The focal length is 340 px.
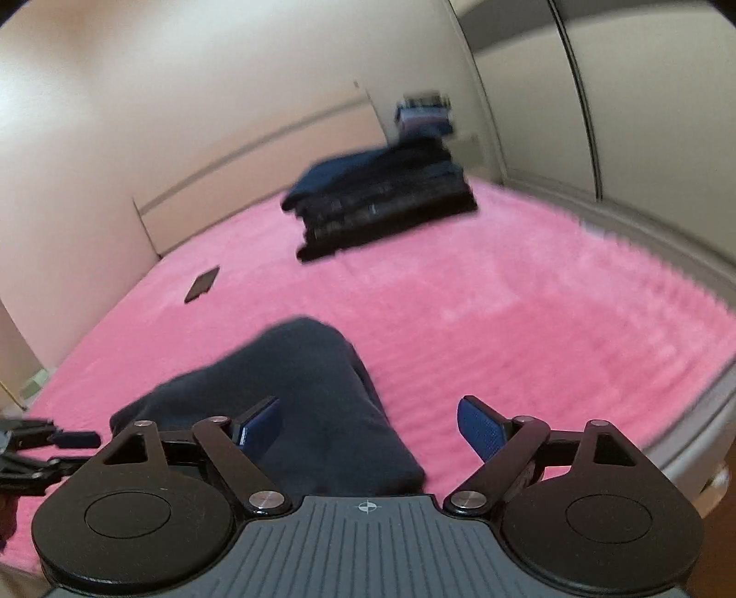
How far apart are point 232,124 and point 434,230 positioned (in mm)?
1648

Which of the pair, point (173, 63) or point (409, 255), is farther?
point (173, 63)

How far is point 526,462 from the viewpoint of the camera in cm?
6.9

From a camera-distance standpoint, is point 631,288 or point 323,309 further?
point 323,309

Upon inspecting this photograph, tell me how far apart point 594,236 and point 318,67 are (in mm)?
1910

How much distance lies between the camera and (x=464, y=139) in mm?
1711

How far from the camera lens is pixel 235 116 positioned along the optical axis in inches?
62.26

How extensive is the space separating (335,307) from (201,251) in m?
0.979

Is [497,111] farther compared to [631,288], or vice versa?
[497,111]

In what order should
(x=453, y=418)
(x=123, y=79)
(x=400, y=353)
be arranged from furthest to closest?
(x=123, y=79)
(x=400, y=353)
(x=453, y=418)

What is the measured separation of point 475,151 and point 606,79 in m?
0.976

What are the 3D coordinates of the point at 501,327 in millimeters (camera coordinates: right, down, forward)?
(121, 8, 294)

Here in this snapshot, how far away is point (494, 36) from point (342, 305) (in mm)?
1864

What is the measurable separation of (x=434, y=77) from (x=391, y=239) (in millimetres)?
1888

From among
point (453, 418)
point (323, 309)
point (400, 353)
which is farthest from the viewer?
point (323, 309)

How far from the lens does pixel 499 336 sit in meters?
0.285

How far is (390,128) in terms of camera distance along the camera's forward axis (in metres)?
1.834

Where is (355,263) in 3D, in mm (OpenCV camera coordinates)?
(-16, -84, 526)

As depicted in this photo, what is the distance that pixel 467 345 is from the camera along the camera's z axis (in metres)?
0.293

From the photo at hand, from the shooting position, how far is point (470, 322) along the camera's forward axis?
0.316m

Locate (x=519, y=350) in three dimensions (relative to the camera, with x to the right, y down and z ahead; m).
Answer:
(0.126, 0.026, 0.263)

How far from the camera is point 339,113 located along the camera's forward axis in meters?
1.678

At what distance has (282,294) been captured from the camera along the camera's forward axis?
53.3 cm
